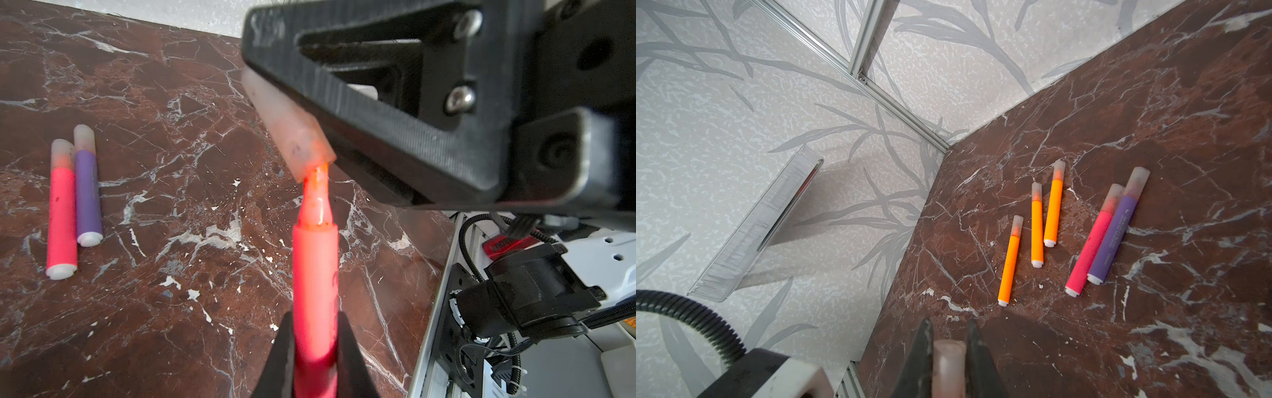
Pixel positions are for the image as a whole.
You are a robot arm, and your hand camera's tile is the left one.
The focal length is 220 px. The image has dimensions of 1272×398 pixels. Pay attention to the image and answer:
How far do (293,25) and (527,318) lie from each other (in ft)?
1.158

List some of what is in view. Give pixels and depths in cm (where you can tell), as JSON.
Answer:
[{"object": "pink-red pen", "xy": [315, 276], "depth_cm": 6.6}, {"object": "red tag", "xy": [502, 246]}]

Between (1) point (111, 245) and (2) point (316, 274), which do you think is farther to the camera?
(1) point (111, 245)

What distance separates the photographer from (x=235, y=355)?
7.64 inches

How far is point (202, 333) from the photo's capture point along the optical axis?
193 millimetres

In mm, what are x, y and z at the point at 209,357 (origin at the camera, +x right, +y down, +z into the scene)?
(-89, 124, 185)

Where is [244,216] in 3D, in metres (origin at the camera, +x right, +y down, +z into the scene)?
(-0.092, 0.021, 0.281)

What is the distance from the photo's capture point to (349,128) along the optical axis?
0.065 meters

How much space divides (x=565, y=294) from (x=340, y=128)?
1.066 feet

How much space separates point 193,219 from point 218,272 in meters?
0.066

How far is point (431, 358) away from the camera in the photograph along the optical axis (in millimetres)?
283

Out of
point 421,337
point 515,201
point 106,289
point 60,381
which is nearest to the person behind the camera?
point 515,201

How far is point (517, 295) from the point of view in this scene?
26.0 cm

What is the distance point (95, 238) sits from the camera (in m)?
0.189

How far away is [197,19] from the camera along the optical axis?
0.535 metres

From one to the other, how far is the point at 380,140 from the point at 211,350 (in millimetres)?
214

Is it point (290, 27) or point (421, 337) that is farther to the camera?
point (421, 337)

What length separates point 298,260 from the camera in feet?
0.223
